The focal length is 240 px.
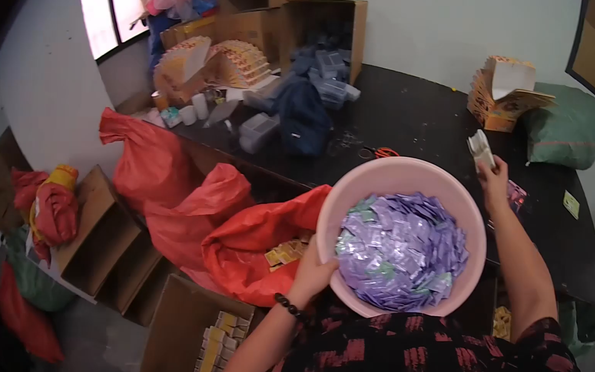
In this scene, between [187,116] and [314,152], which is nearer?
[314,152]

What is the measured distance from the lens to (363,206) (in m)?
0.55

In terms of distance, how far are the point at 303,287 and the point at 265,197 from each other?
44.28 inches

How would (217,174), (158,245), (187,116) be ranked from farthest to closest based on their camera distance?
(187,116) > (158,245) > (217,174)

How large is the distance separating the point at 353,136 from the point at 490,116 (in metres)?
0.65

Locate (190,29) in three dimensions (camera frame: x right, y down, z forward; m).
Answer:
(-0.745, -1.023, 1.193)

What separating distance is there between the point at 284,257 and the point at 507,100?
3.387 feet

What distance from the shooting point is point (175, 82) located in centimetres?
104.3

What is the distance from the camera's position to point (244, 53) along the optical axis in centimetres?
112.8

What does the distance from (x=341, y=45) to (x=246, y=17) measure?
60.9cm

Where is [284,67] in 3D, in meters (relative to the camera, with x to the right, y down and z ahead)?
(-0.075, -0.555, 1.015)

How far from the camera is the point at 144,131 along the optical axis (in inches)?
31.01

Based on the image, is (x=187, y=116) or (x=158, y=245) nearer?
(x=158, y=245)

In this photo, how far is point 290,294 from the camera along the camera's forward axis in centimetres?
35.7

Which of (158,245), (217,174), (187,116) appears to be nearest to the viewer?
(217,174)

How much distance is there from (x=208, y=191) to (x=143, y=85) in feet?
7.22

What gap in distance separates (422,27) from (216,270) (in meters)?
1.89

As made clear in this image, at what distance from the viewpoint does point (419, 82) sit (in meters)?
1.19

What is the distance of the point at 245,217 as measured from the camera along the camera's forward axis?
2.125 feet

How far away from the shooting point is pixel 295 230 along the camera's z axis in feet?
2.60

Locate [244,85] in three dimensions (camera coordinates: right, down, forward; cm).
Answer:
(-29.8, -53.4, 116.6)

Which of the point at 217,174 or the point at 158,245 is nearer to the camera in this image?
the point at 217,174

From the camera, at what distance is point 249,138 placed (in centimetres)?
77.9
